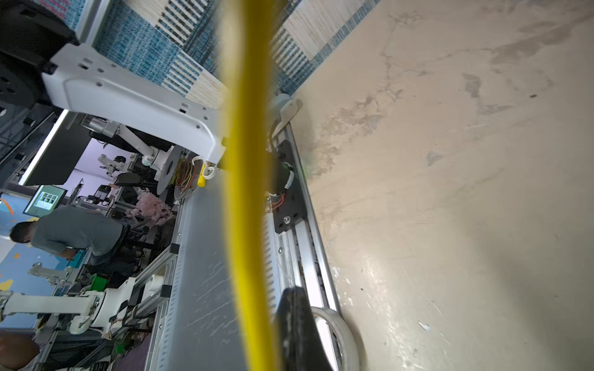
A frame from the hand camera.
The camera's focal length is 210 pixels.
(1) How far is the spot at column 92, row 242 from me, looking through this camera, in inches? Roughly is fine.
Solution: 83
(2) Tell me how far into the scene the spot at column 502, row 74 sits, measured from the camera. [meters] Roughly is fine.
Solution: 0.23
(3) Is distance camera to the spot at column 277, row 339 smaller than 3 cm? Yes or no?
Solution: No
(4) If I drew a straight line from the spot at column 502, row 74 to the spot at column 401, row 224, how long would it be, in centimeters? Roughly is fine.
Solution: 19
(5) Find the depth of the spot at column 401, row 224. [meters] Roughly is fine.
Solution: 0.24
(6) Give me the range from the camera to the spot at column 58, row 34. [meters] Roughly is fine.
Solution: 0.23
